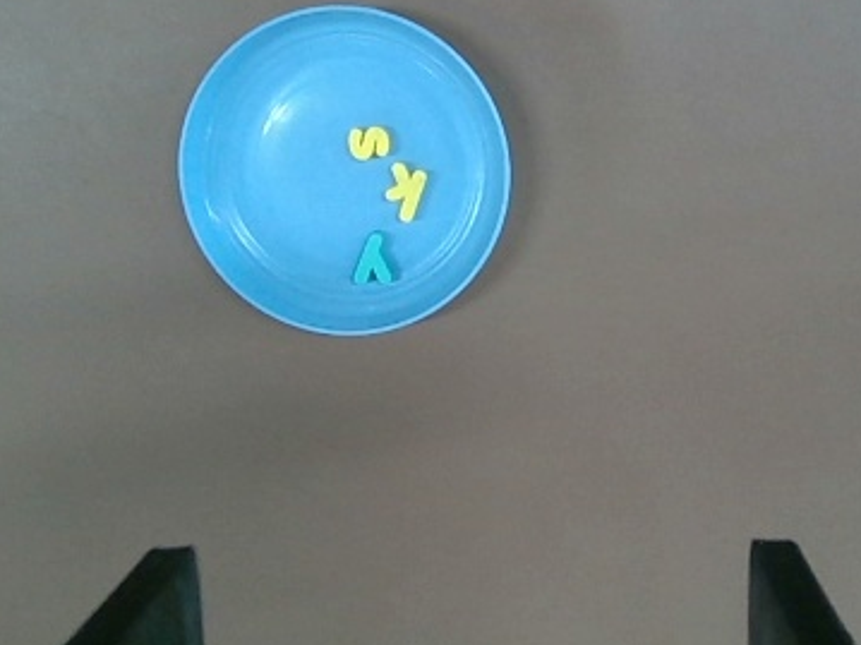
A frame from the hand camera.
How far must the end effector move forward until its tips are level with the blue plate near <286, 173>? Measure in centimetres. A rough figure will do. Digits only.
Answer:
41
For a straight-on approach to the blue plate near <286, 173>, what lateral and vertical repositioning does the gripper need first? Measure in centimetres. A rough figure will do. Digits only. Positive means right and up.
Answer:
[-14, +5]
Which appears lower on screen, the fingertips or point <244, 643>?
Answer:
point <244, 643>
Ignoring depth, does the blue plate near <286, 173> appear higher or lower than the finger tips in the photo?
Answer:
higher
